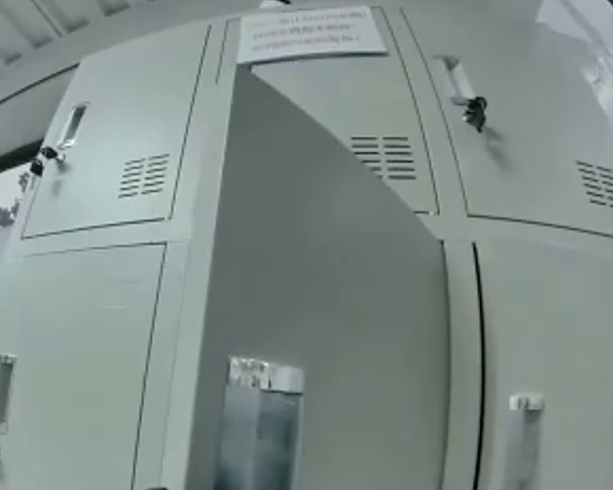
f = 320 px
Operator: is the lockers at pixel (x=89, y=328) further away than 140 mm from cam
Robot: yep
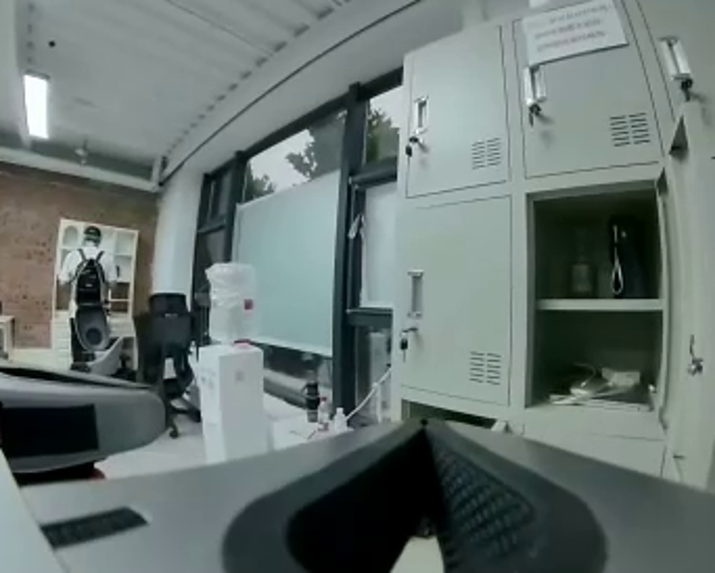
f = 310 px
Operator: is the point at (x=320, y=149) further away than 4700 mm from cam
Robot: nope
